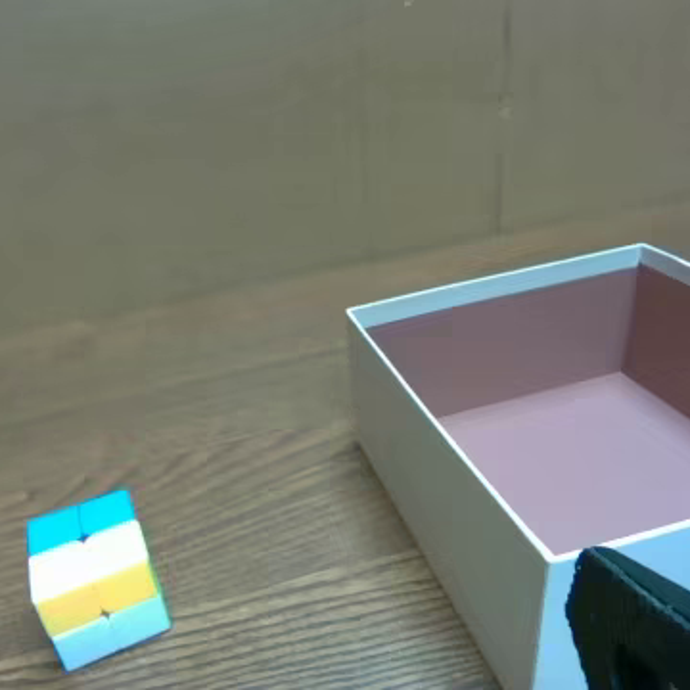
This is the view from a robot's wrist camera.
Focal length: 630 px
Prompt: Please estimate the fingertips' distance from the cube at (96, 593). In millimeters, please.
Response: Something like 193 mm.

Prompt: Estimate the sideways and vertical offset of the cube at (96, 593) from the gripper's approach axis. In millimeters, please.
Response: It's 73 mm left and 135 mm down.

